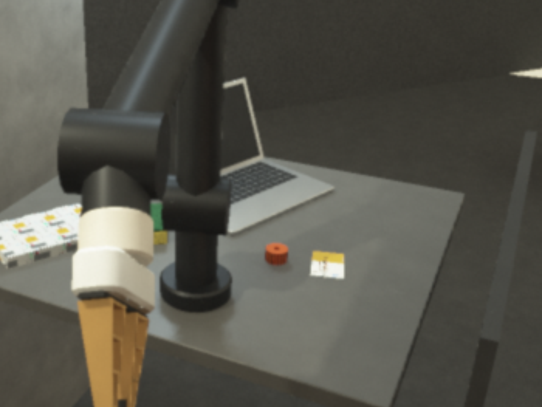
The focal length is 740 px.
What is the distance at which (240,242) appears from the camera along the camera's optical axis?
54.08 inches

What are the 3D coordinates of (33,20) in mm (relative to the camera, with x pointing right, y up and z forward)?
(-527, 409, 1584)

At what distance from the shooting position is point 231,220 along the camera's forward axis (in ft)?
4.668

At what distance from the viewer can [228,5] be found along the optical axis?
100.7 cm

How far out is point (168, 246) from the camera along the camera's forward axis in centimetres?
133.9

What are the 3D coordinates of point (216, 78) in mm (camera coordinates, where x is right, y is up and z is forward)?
(-78, 177, 1040)

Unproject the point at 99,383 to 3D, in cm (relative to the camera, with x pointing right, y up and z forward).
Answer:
(-14.7, -15.5, 62.4)

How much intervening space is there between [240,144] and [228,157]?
48 mm

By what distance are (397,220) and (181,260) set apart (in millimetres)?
514

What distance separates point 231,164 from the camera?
5.368ft

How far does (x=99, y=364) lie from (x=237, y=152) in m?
1.058

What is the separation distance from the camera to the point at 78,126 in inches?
27.38

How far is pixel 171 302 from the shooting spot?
1161 mm

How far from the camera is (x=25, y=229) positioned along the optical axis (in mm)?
1314

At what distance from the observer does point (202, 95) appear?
3.411 ft
